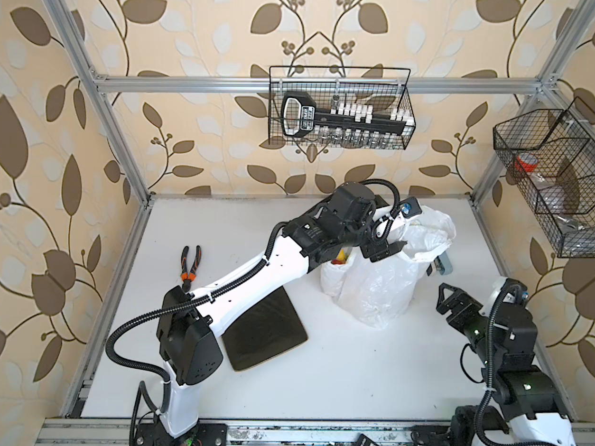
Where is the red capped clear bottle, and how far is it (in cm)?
(526, 162), 89.4 cm
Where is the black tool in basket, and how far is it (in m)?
(300, 118), 0.867 m
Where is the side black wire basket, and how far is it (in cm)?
(591, 199), 74.8 cm
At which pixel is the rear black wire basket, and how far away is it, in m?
(373, 116), 0.830 m
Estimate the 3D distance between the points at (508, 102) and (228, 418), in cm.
111.3
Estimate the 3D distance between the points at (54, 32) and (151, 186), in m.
0.530
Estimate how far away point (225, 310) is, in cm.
47.9
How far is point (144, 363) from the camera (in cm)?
51.1
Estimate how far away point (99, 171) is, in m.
1.041
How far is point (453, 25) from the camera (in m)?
0.836
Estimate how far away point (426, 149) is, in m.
1.109
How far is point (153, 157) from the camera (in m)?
1.142
